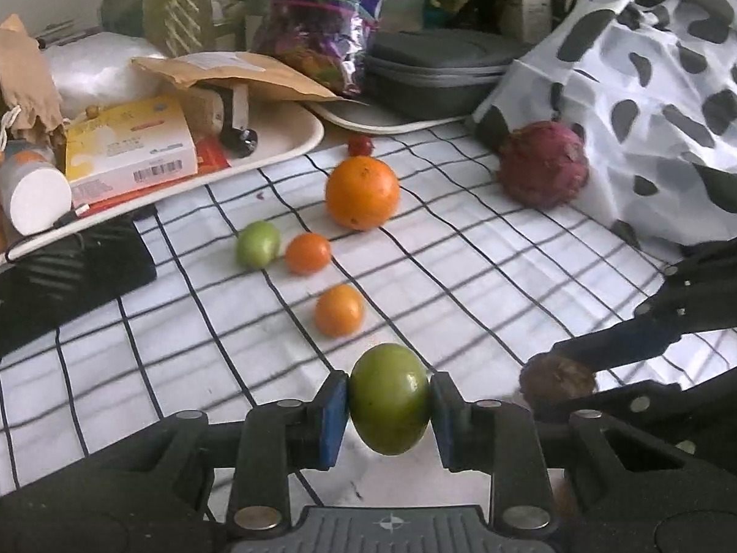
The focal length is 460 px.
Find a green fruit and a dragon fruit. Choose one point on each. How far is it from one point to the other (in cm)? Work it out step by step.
Green fruit: pixel (389, 379), depth ≈ 14.5 cm
Dragon fruit: pixel (542, 158), depth ≈ 33.8 cm
Gap in the image plane ≈ 17.5 cm
Depth gap = 33.8 - 14.5 = 19.3 cm
Straight-line distance = sqrt(gap in the image plane^2 + depth gap^2) = sqrt(17.5^2 + 19.3^2) = 26.1 cm
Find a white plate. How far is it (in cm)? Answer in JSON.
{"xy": [290, 131], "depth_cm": 40.5}
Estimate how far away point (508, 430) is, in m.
0.092
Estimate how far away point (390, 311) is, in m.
0.277
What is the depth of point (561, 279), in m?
0.316
